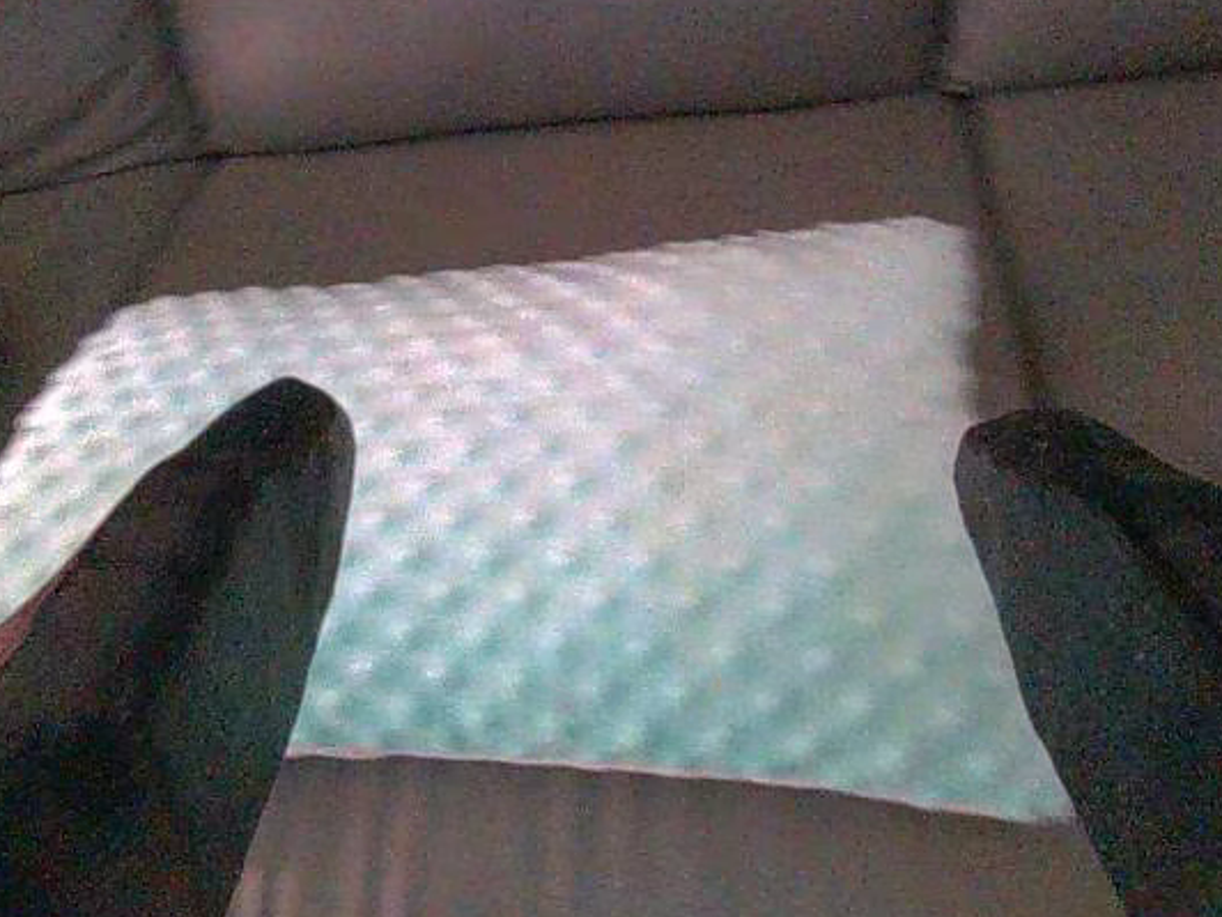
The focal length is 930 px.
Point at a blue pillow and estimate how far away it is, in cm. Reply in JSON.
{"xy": [554, 534], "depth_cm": 30.7}
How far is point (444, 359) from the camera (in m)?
0.364
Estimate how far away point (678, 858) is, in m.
0.319
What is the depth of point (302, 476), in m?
0.084
